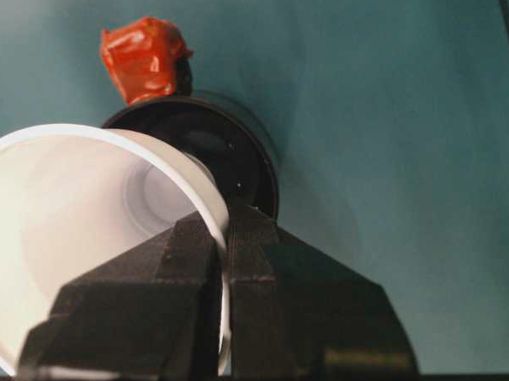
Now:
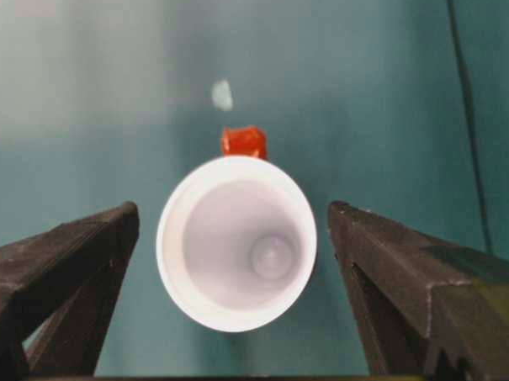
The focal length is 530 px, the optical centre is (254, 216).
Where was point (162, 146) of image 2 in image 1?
[51, 57]
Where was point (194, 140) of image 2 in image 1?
[91, 39]
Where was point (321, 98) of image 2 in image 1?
out of view
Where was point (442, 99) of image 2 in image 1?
out of view
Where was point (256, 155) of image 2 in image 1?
[157, 66]
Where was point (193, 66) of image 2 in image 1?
out of view
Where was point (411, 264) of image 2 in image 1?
on the gripper
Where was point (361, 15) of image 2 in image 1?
out of view
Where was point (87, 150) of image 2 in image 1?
out of view
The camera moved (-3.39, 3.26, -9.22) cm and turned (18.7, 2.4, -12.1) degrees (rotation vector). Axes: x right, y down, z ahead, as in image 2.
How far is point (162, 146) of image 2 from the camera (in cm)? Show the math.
In image 1: (51, 57)
Lens distortion: small
Corrected for the turn = (51, 57) rotated by (-18.7, -2.4, 12.1) degrees = (56, 193)
Parallax in x = 56 − 162 = -106 px
Pixels from centre = 56 − 254 = -198 px
Depth = (focal length × move right − pixels from centre × move ahead) ÷ parallax = (530 × (-3.39) − (-198) × (-9.22)) ÷ (-106) = (-1796.7 − 1825.56) ÷ (-106) = -3622.26 ÷ (-106) = 34.2 cm
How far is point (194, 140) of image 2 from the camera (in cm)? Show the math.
In image 1: (91, 39)
Lens distortion: small
Corrected for the turn = (91, 39) rotated by (-18.7, -2.4, 12.1) degrees = (98, 185)
Parallax in x = 98 − 194 = -96 px
Pixels from centre = 98 − 254 = -156 px
Depth = (focal length × move right − pixels from centre × move ahead) ÷ parallax = (530 × (-3.39) − (-156) × (-9.22)) ÷ (-96) = (-1796.7 − 1438.32) ÷ (-96) = -3235.02 ÷ (-96) = 33.7 cm
